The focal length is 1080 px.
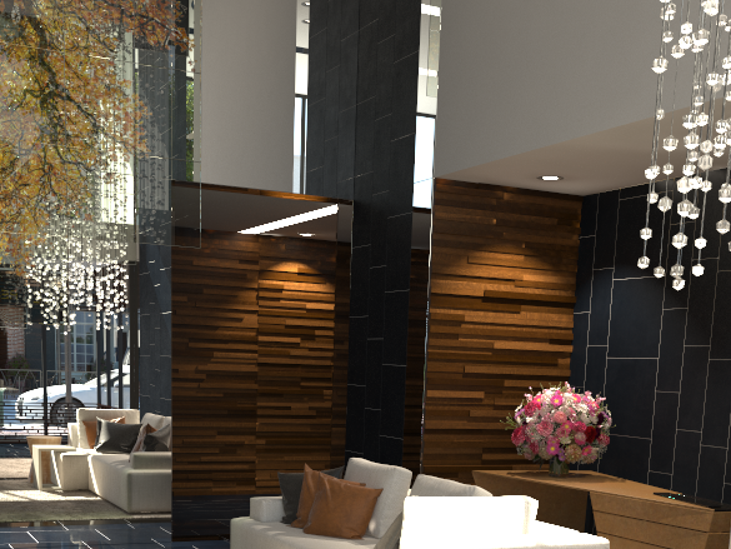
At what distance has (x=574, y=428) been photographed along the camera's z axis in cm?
739

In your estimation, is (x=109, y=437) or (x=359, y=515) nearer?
(x=359, y=515)

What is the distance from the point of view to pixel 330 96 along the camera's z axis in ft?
30.8

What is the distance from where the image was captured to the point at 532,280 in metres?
8.51

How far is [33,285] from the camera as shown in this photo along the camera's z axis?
7355 millimetres

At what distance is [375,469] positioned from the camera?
6708mm

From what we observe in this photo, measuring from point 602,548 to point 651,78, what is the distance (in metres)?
2.51

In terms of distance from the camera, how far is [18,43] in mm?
7450

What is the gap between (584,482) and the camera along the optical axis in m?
7.26

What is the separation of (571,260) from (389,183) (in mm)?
1529

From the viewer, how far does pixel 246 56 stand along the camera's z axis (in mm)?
9089

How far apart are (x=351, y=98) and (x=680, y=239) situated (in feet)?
20.0

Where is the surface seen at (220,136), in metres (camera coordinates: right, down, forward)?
(-1.12, -1.01, 8.95)

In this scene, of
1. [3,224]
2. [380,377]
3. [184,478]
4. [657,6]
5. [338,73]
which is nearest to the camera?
[657,6]

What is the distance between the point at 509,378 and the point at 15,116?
3866 millimetres

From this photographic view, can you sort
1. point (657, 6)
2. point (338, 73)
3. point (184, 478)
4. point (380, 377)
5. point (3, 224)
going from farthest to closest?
point (184, 478) → point (338, 73) → point (380, 377) → point (3, 224) → point (657, 6)

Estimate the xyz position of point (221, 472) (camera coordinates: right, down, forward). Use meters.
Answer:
(-1.59, 2.11, 11.79)

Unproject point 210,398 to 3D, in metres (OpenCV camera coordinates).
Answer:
(-1.68, 1.30, 11.79)

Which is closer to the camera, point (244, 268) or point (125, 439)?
point (125, 439)

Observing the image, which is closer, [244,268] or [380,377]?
[380,377]

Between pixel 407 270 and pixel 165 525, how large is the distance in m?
2.78

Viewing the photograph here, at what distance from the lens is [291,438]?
39.9 feet

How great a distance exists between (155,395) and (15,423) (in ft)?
3.56
